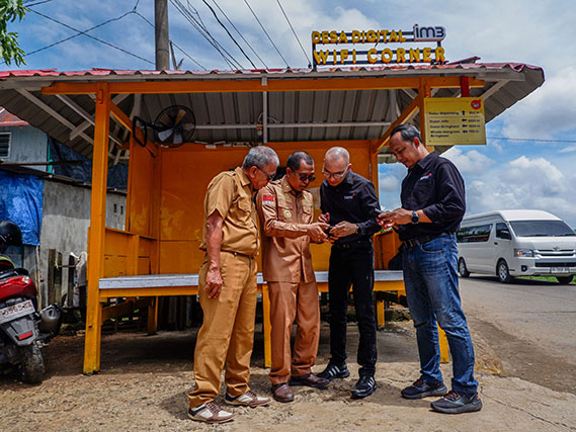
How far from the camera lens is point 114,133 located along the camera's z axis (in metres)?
6.59

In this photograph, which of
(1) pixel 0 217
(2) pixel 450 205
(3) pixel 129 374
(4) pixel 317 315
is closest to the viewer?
(2) pixel 450 205

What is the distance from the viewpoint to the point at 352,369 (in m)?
4.11

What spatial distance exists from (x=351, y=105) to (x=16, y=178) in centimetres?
834

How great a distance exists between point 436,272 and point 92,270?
331 cm

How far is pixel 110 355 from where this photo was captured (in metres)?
5.19

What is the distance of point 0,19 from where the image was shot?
4.98 meters

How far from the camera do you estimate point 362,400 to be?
328 cm

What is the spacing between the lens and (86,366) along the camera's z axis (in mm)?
4275

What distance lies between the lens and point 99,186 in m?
4.47

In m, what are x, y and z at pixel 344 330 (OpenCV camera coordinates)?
(0.49, 0.99, 3.68)

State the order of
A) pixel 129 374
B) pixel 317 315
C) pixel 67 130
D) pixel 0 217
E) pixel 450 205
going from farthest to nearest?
pixel 0 217
pixel 67 130
pixel 129 374
pixel 317 315
pixel 450 205

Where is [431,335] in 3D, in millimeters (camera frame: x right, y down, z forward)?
(1138, 945, 3366)

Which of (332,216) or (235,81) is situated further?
(235,81)

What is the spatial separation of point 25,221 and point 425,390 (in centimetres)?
1030

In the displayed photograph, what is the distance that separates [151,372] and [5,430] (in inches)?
60.2

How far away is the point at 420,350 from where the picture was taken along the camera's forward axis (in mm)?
3422

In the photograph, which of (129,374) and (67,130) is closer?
(129,374)

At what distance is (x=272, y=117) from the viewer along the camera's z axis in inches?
265

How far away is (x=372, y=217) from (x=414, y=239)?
0.45 meters

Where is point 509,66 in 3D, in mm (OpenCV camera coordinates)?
(2308, -1560, 4435)

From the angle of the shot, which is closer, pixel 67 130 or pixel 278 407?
pixel 278 407

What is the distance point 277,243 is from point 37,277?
333 inches
